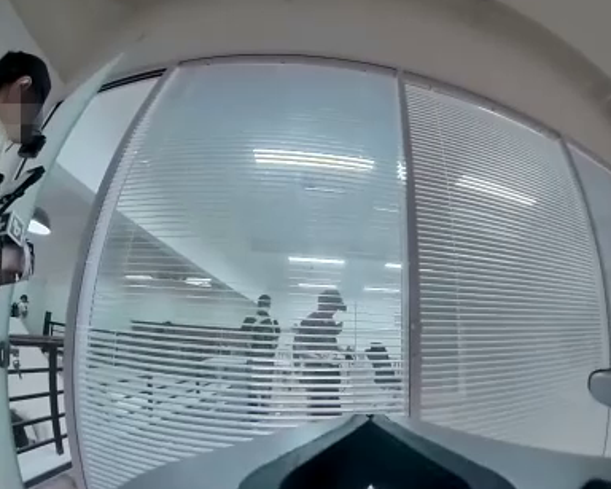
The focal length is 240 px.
The spot at pixel (247, 276) sits 64 cm from the camera.
From the spot at pixel (570, 201) to the spot at pixel (247, 276) it is 136 cm.
In this image, the depth of the spot at pixel (586, 359) is roughly 45 cm.
The spot at pixel (463, 179) sits 73 cm from the camera.
The depth at the spot at pixel (424, 367) is 52 cm.
The image puts the spot at pixel (497, 343) at a depth of 52 cm.
In this image, the depth of the spot at pixel (575, 241) is roughly 63 cm.
The image puts the spot at pixel (570, 201) at a depth of 70 cm.
